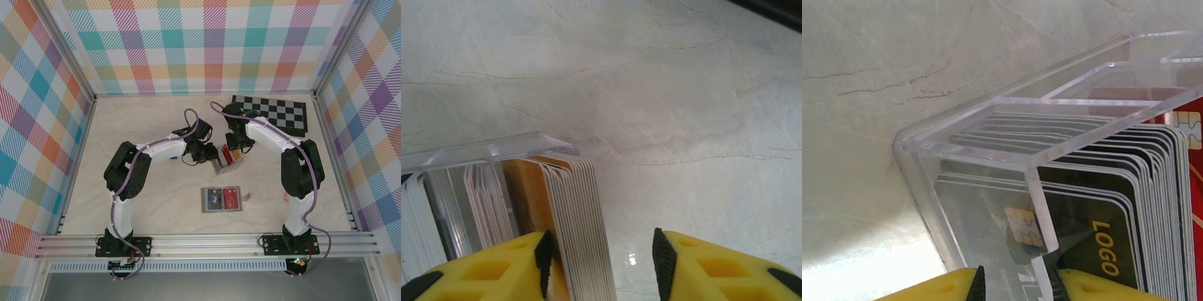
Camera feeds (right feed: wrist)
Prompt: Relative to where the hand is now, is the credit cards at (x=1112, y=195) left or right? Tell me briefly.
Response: Right, judging by the image.

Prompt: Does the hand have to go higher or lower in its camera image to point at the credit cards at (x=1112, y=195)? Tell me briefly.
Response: Move up in the image.

